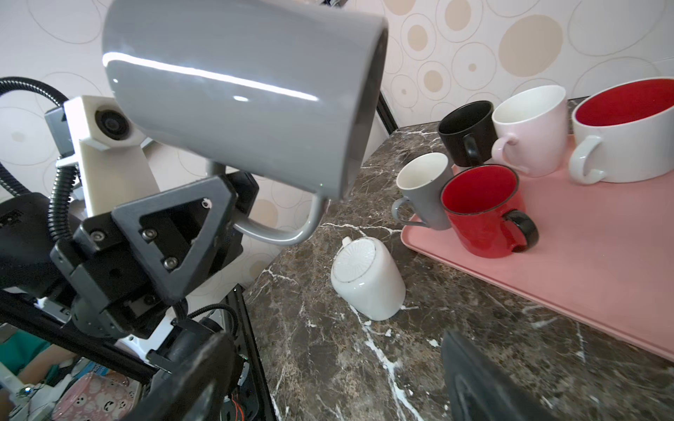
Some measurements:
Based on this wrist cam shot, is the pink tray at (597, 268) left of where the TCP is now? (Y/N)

N.

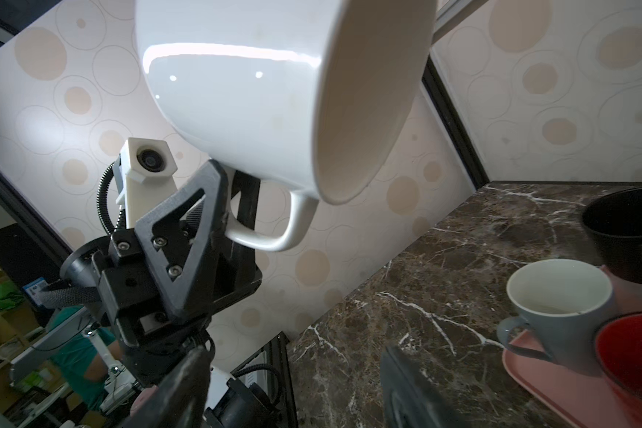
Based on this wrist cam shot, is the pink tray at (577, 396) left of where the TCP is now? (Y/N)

N.

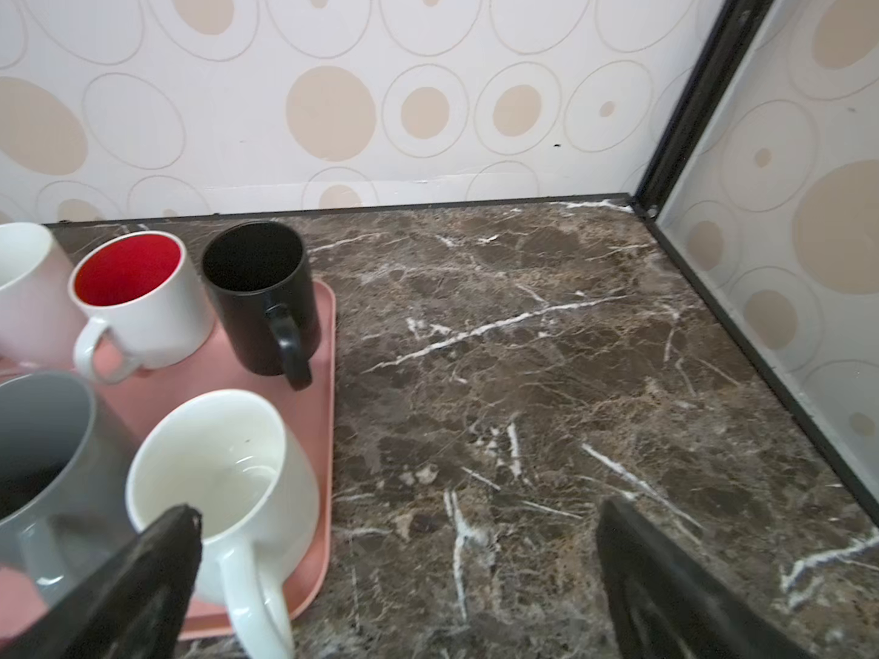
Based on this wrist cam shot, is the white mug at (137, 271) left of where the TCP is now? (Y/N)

Y.

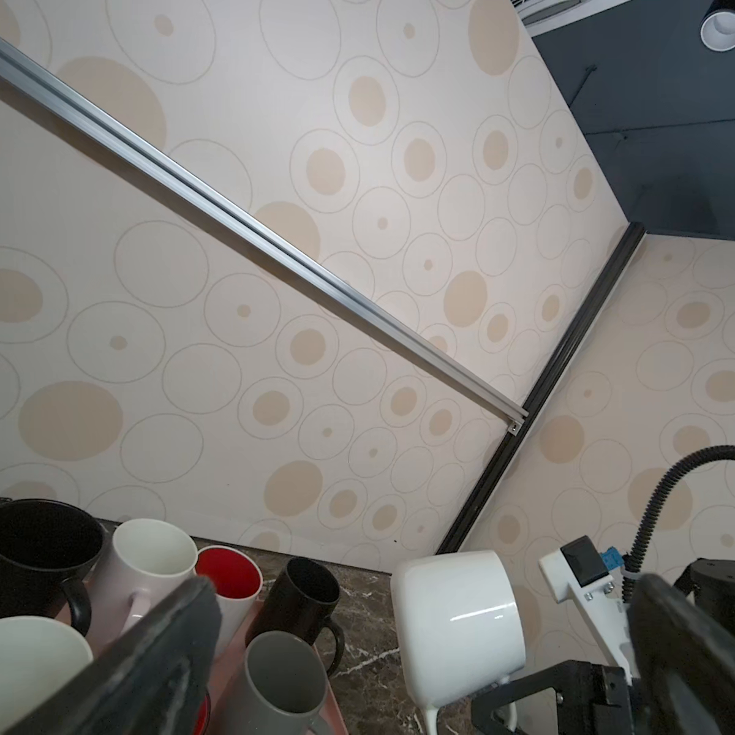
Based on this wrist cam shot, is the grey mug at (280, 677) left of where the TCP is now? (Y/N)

Y.

